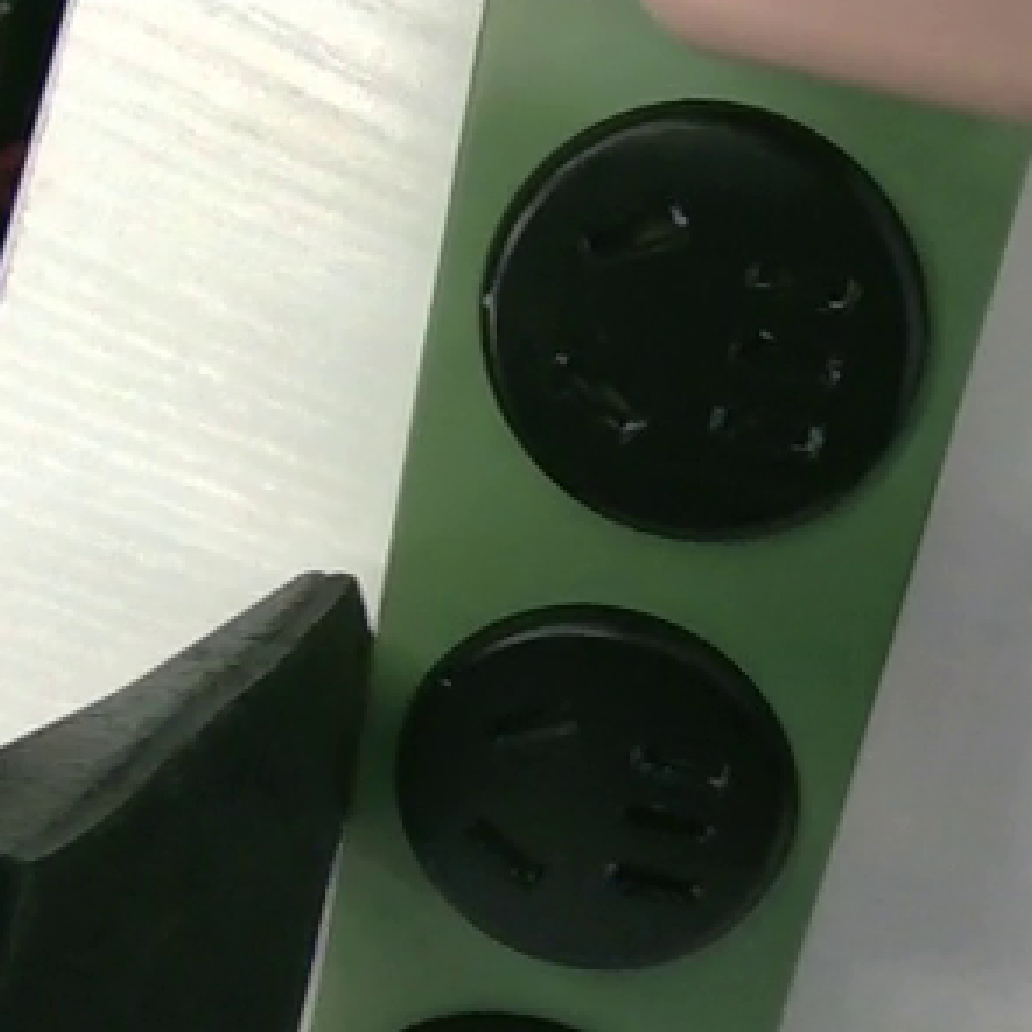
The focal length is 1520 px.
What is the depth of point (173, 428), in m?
0.163
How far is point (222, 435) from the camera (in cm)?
16.4
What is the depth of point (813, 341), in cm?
12.0
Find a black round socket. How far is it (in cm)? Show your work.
Location: (701, 292)
Edge pixels: (484, 320), (925, 320)
Apparent size = 925 − 484 = 441 px
Real size ≈ 3.5 cm
Distance = focal length × real size / apparent size = 1520 × 3.5 / 441 = 12.1 cm
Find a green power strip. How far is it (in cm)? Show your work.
Location: (505, 547)
Edge pixels: (408, 481), (908, 569)
Apparent size = √((908 − 408)² + (569 − 481)²) = 508 px
Real size ≈ 4.4 cm
Distance = focal length × real size / apparent size = 1520 × 4.4 / 508 = 13.2 cm
